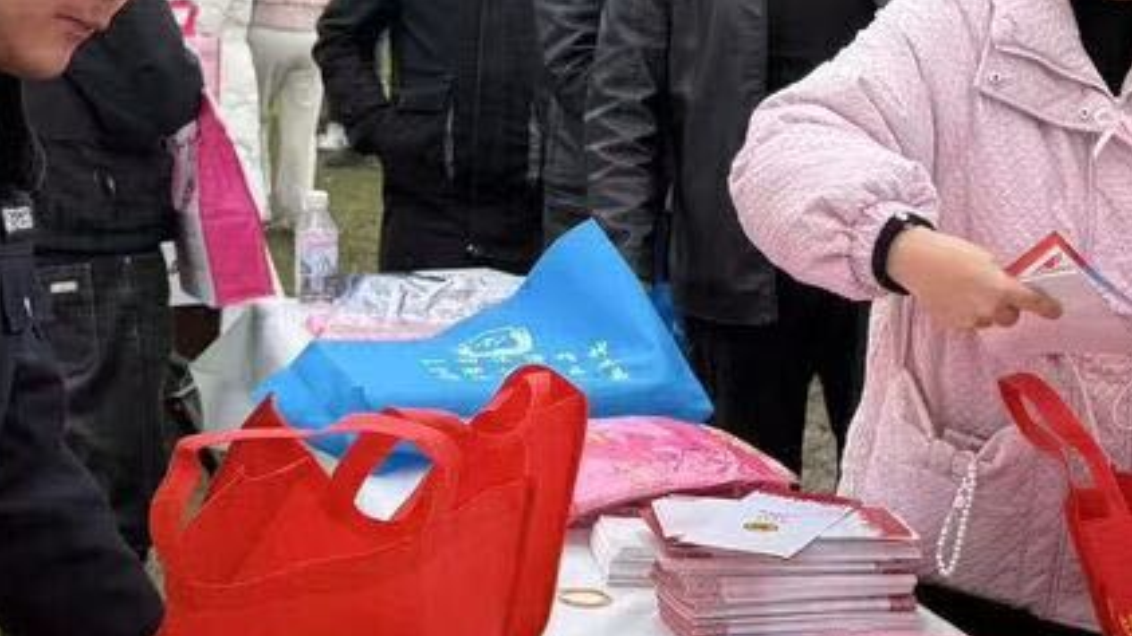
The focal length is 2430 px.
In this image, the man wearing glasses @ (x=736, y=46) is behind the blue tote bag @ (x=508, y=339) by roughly 0.56 m.
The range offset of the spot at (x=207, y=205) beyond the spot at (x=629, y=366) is 0.60 m.
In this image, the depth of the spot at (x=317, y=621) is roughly 1.66 m.
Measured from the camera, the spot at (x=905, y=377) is 2.15 m away.
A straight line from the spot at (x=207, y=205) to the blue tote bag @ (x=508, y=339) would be 0.76 m long.
